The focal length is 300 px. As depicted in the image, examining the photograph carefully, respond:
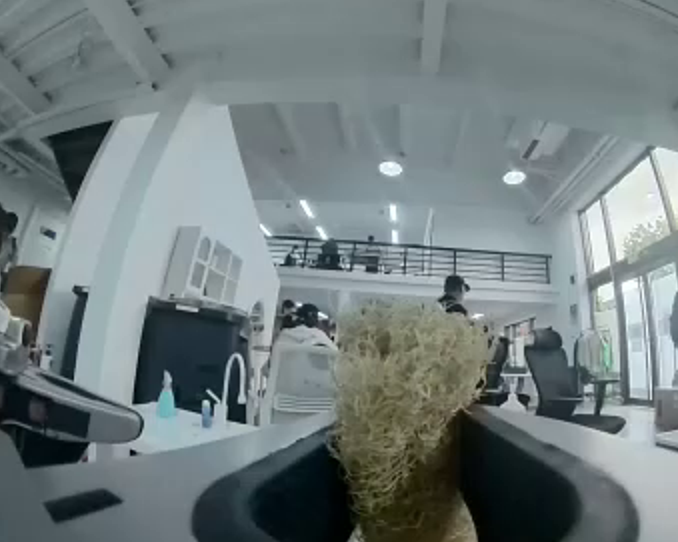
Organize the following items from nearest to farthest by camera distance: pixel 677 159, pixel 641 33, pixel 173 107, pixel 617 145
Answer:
pixel 641 33
pixel 173 107
pixel 677 159
pixel 617 145

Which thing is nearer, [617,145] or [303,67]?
[303,67]

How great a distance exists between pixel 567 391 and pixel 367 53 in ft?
8.936

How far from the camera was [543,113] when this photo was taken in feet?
4.559

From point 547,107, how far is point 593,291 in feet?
17.671

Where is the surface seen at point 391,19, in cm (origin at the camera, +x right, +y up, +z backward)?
(20.9, 137.3, -134.9)

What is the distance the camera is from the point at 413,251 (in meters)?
6.997

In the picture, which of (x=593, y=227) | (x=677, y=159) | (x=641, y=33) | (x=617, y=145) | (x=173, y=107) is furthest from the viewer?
(x=593, y=227)

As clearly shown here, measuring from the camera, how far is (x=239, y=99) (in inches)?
72.13

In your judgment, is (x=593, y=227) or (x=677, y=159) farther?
(x=593, y=227)

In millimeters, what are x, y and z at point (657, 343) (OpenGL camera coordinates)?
(4740, -1215, -2983)

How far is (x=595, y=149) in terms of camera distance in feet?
12.308

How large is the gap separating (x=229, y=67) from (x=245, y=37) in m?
0.218

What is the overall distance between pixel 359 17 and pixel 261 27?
0.598 meters

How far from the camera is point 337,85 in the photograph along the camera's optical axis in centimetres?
159.1

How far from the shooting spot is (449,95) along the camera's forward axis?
58.01 inches

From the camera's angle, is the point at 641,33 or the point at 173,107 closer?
the point at 641,33

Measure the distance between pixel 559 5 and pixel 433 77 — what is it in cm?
79.0

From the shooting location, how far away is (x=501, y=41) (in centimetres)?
126.0

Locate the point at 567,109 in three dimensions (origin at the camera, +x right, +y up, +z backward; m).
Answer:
(1.280, 0.966, -1.301)

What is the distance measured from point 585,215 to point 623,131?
5.346 m

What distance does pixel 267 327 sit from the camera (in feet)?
17.088

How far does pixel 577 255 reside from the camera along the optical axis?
5.091m
